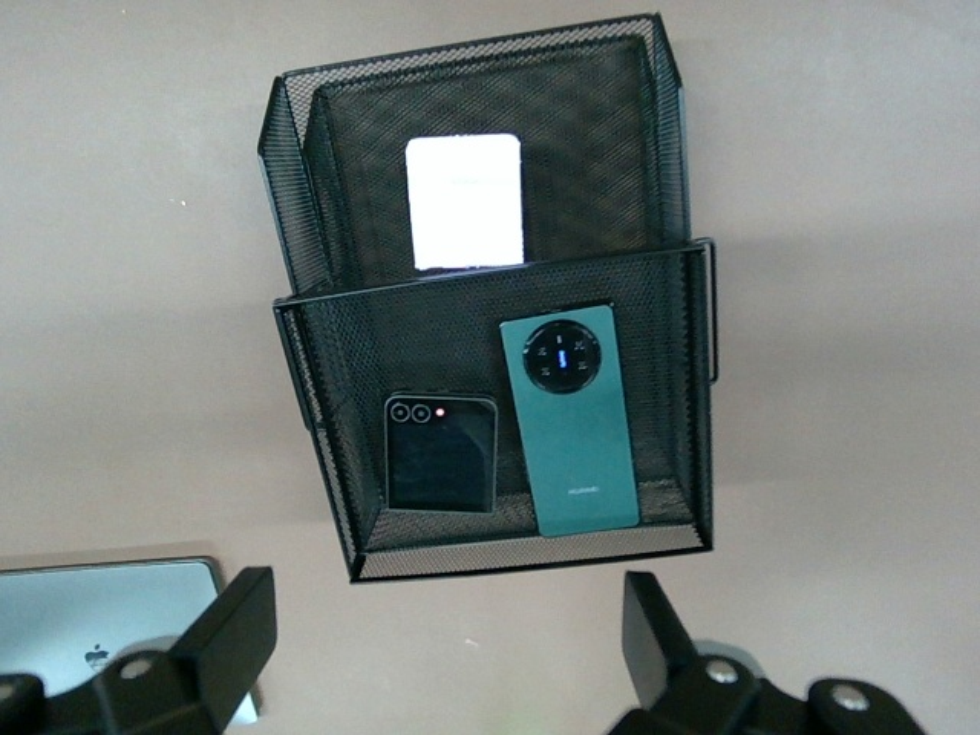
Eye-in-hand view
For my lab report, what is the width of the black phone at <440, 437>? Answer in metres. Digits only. 0.079
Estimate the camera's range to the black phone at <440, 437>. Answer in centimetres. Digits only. 42.2
